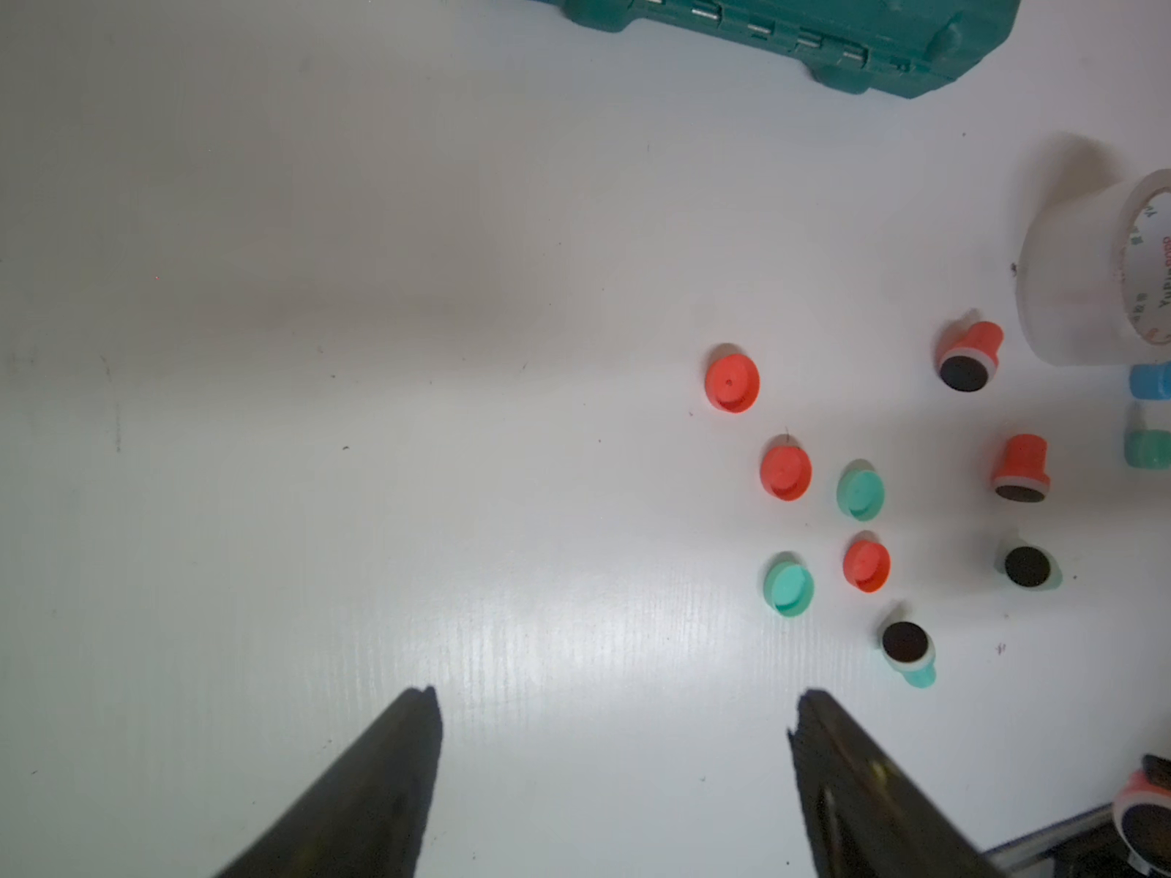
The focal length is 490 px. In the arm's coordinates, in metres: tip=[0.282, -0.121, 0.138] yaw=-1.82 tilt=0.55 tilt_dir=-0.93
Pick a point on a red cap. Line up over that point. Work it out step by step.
Red cap: at (733, 379)
Spot straight below the gripper: (513, 547)
Offset right in the image ≈ 0.106 m
Offset up in the image ≈ 0.070 m
Image right, in the arm's axes = (cos(yaw), sin(yaw)) = (cos(-1.82), sin(-1.82)) = (-0.247, -0.969)
Image up, in the arm's axes = (-sin(yaw), cos(yaw)) = (0.969, -0.247)
Move = offset right * image right + offset up * image up = 0.106 * (-0.247, -0.969) + 0.070 * (0.969, -0.247) = (0.042, -0.120) m
New position = tip + move = (0.282, -0.121) + (0.042, -0.120) = (0.324, -0.241) m
Length of the move = sqrt(0.042^2 + (-0.120)^2) = 0.127 m
Lined up before moving (within 0.02 m)? 0.127 >= 0.02, so no
